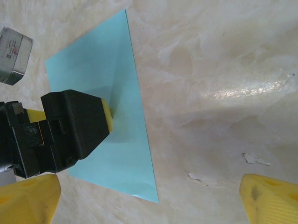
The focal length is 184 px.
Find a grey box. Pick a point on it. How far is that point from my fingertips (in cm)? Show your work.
Where the fingertips would meet: pixel (150, 183), depth ≈ 9.3 cm
Grey box: pixel (13, 56), depth ≈ 16.4 cm
Forward = object depth − fingertip depth = 16.4 − 9.3 = 7.1 cm
Right of the fingertips ≈ -12.3 cm
Down from the fingertips ≈ -8.7 cm
Distance = √(forward² + right² + down²) = √(7.1² + (-12.3)² + (-8.7)²) = 16.7 cm
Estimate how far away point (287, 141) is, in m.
0.111
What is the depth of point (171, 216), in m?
0.182
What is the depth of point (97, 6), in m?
0.197
